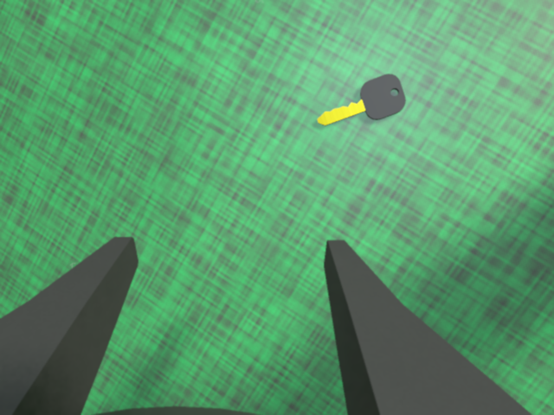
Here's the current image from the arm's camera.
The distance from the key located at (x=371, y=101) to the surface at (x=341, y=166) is 3.6cm.
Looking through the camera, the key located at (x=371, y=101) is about 18.9cm away.
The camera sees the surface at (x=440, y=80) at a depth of 18.6cm.
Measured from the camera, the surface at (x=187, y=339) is 22.1cm away.
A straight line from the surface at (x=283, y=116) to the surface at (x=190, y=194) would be 7.0cm long.
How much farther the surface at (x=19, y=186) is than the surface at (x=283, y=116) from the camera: 3.4cm.
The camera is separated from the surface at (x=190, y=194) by 21.5cm.
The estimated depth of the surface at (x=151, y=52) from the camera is 21.3cm.
